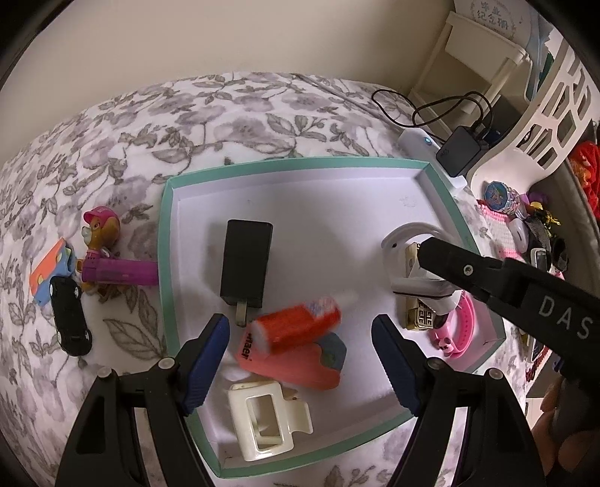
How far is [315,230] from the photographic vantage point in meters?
0.198

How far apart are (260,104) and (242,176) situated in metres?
0.163

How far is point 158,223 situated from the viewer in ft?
0.585

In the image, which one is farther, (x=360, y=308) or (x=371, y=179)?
(x=371, y=179)

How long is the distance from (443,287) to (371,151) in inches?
8.49

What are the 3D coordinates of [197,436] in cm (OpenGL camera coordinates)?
(-6.4, -11.3, -10.2)

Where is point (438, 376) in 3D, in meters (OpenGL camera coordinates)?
(0.048, -0.041, -0.061)

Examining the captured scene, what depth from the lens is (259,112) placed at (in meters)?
0.260

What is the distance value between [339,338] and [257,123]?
25.5 centimetres

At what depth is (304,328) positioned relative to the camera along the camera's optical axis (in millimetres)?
137

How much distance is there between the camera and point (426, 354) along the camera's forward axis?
170mm

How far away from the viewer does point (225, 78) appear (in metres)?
0.296

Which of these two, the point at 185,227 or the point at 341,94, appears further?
the point at 341,94

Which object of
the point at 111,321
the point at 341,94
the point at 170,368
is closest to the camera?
the point at 170,368

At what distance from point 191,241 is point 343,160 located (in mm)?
158

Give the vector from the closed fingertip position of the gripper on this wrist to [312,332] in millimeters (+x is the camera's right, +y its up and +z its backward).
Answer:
(9, -12, -8)

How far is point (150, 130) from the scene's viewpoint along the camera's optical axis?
0.222 meters

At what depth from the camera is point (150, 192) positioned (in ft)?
0.617

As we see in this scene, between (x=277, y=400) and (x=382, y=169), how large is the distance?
240 millimetres

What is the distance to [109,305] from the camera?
0.467 ft

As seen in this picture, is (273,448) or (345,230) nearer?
(273,448)

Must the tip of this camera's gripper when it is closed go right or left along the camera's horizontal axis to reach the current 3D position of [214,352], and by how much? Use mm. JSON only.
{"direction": "left", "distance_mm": 37}

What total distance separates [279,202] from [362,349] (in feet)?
0.474

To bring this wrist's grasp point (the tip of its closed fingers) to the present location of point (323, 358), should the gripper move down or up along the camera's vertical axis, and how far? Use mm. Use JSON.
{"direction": "down", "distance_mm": 31}

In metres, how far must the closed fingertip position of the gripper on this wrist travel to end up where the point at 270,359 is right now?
0.033

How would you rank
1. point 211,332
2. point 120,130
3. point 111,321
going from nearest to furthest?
point 211,332, point 111,321, point 120,130

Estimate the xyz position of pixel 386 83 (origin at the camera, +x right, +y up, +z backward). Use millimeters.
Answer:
(207, 416, -404)
